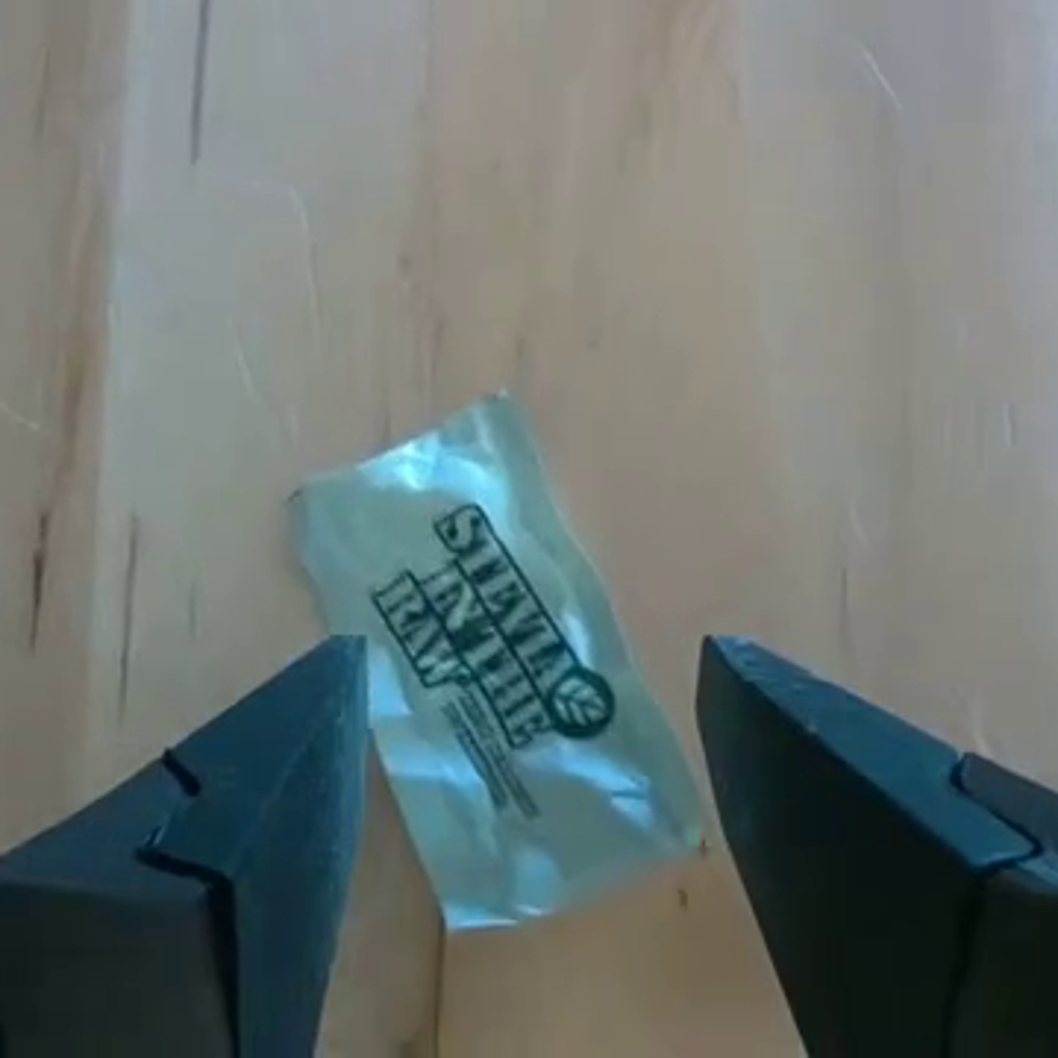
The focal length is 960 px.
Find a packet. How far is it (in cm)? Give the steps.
Pixel: (545, 794)
Opposite edges: (396, 447), (588, 895)
Size in the image = √((588 − 396)² + (895 − 447)²) = 487 px
Physical size ≈ 6.1 cm
Distance = focal length × physical size ÷ size in the image = 960 × 6.1 ÷ 487 = 12.0 cm
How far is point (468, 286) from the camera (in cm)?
13.1
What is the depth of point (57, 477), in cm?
12.7
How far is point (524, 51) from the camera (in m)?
0.14
